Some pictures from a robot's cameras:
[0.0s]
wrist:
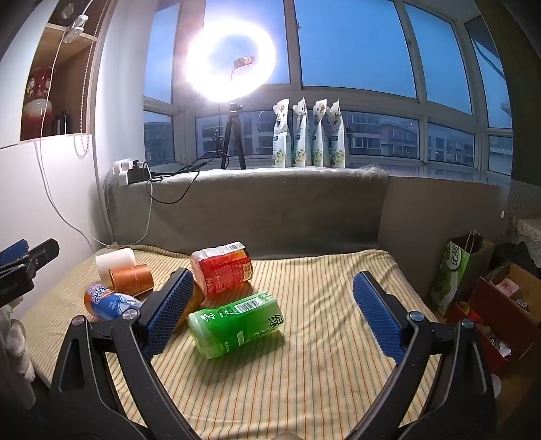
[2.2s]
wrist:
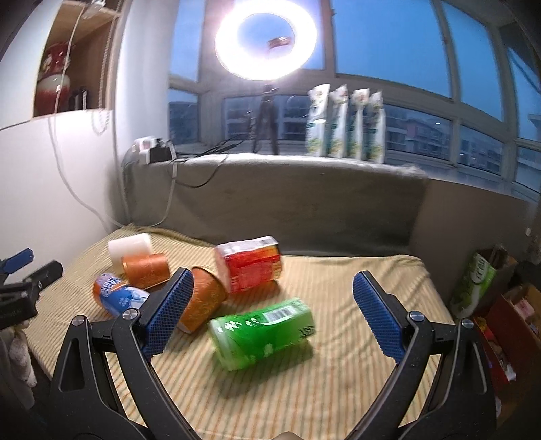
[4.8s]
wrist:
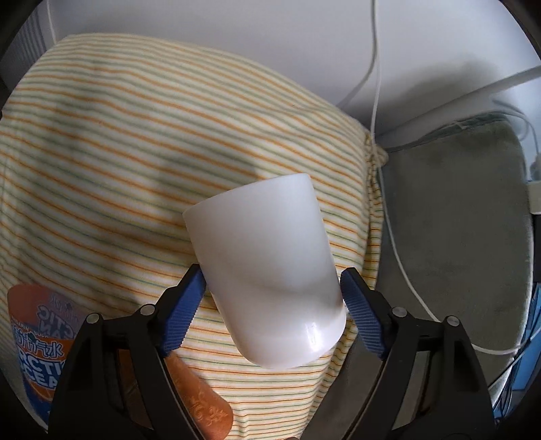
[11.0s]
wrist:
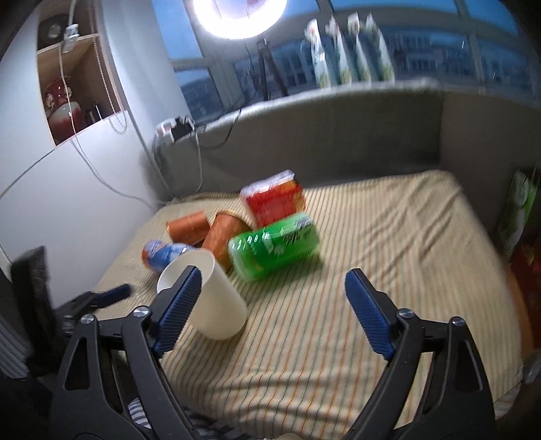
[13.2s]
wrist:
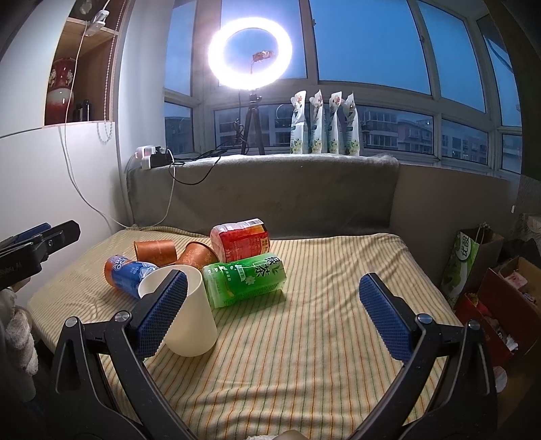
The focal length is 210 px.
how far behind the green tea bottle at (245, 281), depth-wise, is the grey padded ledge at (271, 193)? 25.2 centimetres
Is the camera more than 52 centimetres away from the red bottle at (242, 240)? No
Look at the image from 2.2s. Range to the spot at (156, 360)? 18.6 centimetres
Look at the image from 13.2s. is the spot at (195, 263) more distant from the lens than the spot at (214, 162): No
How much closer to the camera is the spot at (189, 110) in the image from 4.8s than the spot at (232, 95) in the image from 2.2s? 96.4 centimetres
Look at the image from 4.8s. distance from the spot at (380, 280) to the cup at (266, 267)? 17.7 centimetres
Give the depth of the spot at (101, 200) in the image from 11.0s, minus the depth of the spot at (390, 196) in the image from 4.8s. 25.9 centimetres
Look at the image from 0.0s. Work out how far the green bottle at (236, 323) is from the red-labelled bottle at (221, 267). 12.4 centimetres
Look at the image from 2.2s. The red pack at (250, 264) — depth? 30.5 centimetres
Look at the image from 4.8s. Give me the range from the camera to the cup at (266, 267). 7.9 centimetres
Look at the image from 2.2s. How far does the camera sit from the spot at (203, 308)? 24.8 centimetres
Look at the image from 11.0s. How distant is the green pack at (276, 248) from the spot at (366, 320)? 18.3 centimetres
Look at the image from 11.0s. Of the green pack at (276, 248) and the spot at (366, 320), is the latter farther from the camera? No
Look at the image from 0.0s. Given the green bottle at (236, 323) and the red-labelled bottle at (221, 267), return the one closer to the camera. The green bottle
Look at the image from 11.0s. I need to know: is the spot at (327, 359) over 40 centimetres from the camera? No
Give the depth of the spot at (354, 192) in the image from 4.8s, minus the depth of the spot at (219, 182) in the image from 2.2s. -27.7 centimetres
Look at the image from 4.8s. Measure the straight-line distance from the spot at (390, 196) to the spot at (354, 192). 6.8 centimetres
